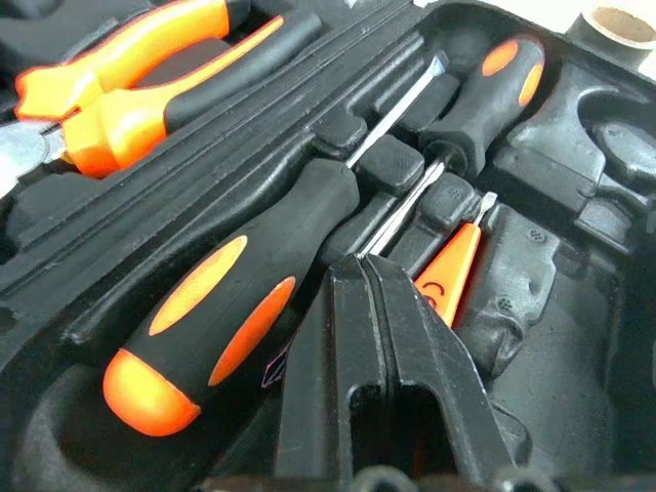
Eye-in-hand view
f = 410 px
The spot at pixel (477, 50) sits 0.170 m from the camera.
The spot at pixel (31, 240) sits 0.083 m from the camera.
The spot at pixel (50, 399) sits 0.079 m from the camera.
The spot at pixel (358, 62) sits 0.136 m from the camera.
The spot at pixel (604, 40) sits 0.212 m from the camera.
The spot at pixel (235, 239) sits 0.095 m from the camera.
